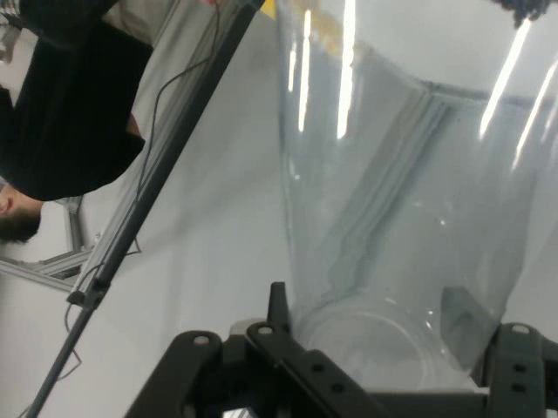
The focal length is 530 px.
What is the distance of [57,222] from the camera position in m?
2.780

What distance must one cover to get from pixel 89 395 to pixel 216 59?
1.327 meters

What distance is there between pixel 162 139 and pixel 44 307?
70.54 inches

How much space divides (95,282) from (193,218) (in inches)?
32.76

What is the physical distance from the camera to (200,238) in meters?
1.500

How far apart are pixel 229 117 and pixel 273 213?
509mm

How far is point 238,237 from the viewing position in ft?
4.426

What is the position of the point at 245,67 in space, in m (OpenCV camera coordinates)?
(-0.110, -0.456, 1.704)

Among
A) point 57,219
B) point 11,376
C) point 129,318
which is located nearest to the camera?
point 129,318

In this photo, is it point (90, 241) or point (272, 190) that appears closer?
point (272, 190)

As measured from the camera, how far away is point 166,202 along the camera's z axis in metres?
1.777

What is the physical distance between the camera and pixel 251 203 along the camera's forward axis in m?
1.365

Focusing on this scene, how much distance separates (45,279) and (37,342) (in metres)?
0.299

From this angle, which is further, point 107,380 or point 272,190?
point 107,380

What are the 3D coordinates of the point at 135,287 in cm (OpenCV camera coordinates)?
(-46.3, 25.6, 170.1)

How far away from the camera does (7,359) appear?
92.40 inches

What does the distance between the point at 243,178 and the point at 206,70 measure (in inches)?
28.64

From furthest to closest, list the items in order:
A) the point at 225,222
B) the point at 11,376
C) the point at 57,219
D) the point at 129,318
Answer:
the point at 57,219 → the point at 11,376 → the point at 129,318 → the point at 225,222

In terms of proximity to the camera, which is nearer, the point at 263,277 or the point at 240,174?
the point at 263,277

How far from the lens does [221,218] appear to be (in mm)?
1459

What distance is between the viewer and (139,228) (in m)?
0.745

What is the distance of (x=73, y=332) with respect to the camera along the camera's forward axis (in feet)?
2.538

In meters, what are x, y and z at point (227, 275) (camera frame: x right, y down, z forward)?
(-0.129, 0.169, 1.319)
